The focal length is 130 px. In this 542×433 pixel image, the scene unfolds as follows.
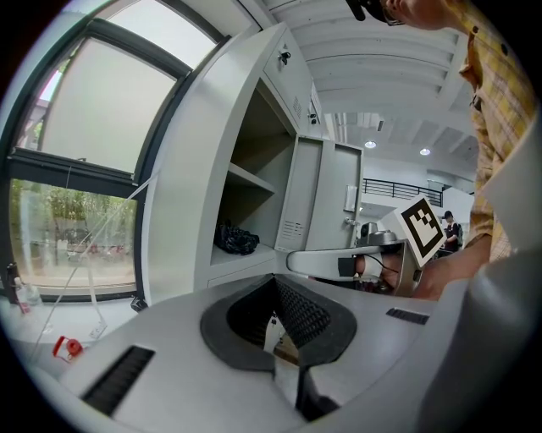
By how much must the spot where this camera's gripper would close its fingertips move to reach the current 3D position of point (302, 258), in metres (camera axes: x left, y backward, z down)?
(-0.025, -0.022, -0.007)

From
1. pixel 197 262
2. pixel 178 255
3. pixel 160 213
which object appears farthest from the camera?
pixel 160 213

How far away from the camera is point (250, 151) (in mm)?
554

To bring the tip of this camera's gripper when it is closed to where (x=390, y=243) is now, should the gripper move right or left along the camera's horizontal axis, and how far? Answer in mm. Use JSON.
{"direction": "right", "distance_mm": 114}

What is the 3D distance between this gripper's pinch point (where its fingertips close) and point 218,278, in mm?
179

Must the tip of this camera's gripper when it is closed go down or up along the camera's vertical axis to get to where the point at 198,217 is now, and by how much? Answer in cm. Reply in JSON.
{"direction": "up", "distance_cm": 5.0}

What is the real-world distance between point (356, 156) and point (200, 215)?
0.528 m

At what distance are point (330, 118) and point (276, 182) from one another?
541.3cm

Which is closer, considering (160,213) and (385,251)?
(385,251)

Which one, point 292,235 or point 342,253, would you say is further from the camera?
point 292,235

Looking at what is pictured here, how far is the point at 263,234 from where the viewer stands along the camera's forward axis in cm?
47.3

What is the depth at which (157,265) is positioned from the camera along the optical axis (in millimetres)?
294

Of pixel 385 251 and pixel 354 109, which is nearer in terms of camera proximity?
pixel 385 251

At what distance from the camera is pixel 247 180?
13.55 inches

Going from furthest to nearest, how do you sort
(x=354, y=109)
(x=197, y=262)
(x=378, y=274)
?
1. (x=354, y=109)
2. (x=197, y=262)
3. (x=378, y=274)

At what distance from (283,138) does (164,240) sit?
0.531 m

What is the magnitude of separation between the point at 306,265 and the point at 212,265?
17.4 cm

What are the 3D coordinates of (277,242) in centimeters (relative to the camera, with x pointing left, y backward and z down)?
(-1.7, -41.8, 9.0)

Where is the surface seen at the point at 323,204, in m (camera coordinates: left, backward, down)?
(-0.172, -0.408, -0.037)

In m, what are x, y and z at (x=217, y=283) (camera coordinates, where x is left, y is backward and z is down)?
(0.110, -0.226, 0.137)

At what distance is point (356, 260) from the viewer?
11.7 centimetres

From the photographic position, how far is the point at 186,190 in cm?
21.5

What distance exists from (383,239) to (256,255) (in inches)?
11.20

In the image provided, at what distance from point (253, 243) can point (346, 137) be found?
666.0 cm

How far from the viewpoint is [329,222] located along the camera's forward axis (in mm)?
413

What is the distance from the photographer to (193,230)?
0.187 m

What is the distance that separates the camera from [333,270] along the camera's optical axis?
11.9cm
